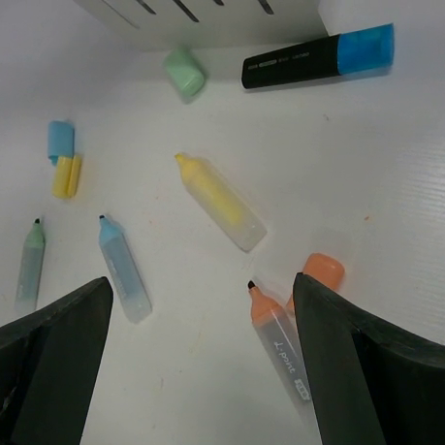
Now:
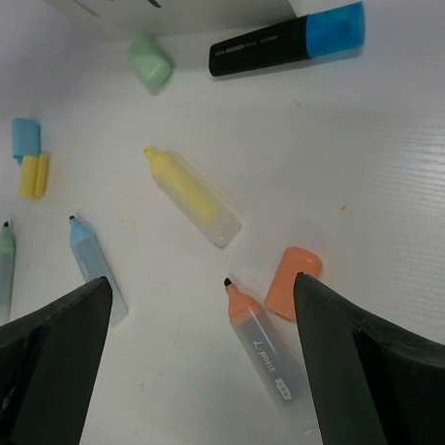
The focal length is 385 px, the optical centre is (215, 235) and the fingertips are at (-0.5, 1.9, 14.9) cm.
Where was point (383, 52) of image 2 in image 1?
[412, 71]
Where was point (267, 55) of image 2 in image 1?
[298, 71]
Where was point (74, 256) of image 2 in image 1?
[102, 254]
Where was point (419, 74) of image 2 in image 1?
out of view
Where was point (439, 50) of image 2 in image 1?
out of view
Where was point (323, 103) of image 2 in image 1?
[350, 118]
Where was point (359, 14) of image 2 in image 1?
[389, 35]
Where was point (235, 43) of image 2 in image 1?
[268, 58]
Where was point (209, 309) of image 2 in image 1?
[232, 310]
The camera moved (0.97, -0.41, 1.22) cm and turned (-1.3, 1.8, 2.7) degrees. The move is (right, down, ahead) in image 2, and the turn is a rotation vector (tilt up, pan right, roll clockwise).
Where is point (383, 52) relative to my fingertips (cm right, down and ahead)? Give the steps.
Match in image 1: (412, 71)
Lens distortion: small
With the camera's turn undone = (412, 71) rotated by (1.3, -1.8, -2.7) degrees = (391, 54)
Parallax in x = 391 − 383 = 8 px, too small to triangulate
Depth ≈ 22.6 cm
Right of the camera ≈ 10.0 cm
Down from the camera ≈ -10.9 cm
Offset = (right, down, depth) − fingertips = (10.0, -10.9, 22.6) − (-0.5, 1.9, 14.9) = (10.5, -12.8, 7.7) cm
Between the fingers? no
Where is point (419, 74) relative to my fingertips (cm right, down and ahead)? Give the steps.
Match in image 1: out of view, so can't triangulate
Depth ≈ 21.5 cm
Right of the camera ≈ 11.6 cm
Down from the camera ≈ -9.2 cm
Offset = (right, down, depth) − fingertips = (11.6, -9.2, 21.5) − (-0.5, 1.9, 14.9) = (12.1, -11.1, 6.6) cm
Between the fingers? no
